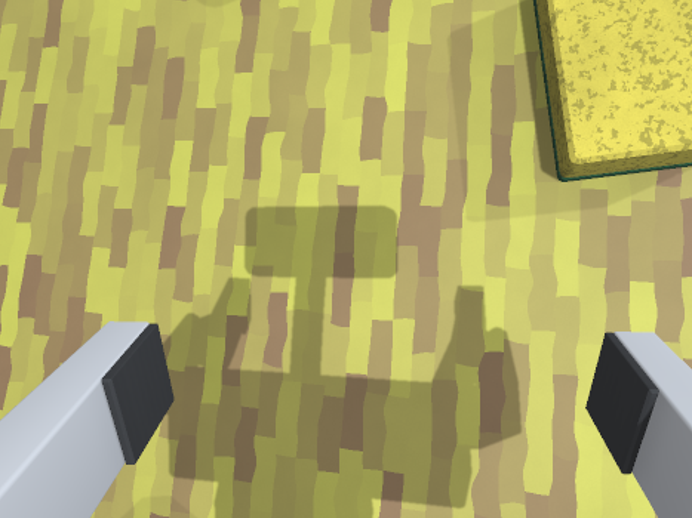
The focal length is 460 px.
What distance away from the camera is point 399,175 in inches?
9.53

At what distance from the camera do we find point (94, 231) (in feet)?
0.933

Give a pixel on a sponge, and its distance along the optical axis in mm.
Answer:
(633, 83), 189 mm

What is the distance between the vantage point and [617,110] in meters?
0.190

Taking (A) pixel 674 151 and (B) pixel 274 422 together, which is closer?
(A) pixel 674 151

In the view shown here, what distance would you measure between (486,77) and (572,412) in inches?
6.77

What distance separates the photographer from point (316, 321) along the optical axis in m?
0.243

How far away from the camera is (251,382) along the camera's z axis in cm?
24.8

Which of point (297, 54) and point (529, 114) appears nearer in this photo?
point (529, 114)

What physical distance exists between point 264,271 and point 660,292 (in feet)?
0.644

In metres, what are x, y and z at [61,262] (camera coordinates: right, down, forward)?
(-0.166, 0.002, 0.287)

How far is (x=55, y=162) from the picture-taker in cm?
29.7

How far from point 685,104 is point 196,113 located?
0.248 m

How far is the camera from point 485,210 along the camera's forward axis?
0.749ft

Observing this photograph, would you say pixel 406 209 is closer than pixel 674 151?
No

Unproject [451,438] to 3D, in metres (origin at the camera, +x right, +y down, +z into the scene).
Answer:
(0.051, 0.087, 0.219)

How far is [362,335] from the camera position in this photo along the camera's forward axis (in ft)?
0.776

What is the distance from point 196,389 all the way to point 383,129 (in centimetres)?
17.2
